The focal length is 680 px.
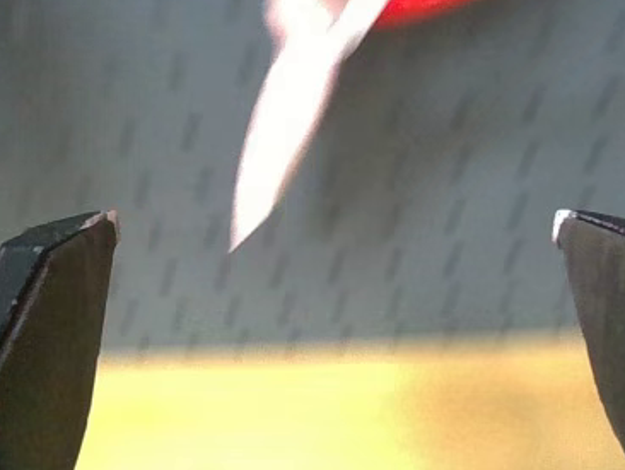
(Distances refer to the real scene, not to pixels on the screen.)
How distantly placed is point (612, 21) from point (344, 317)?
0.16 m

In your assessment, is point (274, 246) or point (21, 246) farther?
point (274, 246)

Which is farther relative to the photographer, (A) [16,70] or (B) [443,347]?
(B) [443,347]

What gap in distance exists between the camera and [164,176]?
25.9 cm

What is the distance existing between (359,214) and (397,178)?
23 mm

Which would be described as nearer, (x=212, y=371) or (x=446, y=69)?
(x=446, y=69)

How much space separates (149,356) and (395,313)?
122 mm

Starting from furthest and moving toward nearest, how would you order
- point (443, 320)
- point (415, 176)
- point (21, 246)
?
point (443, 320) → point (415, 176) → point (21, 246)

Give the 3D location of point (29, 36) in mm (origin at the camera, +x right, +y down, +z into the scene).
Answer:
(-97, -68, 222)

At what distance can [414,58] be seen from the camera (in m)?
0.22

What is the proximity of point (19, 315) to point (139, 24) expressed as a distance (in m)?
0.17

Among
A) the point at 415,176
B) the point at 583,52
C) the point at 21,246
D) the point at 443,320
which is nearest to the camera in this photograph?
the point at 21,246

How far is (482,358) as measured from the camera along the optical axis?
308mm

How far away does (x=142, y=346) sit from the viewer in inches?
12.86

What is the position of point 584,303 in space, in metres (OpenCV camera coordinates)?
(0.041, 0.010, 0.103)

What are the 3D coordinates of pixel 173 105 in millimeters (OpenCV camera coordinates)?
(-50, -47, 237)

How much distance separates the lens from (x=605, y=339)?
97 millimetres

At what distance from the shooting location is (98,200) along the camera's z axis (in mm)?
269

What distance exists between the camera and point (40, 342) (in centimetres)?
7.3

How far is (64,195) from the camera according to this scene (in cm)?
26.9

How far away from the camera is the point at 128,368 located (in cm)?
33.4

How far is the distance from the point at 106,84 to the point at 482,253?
15.9 cm

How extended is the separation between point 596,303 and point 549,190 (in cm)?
16.2
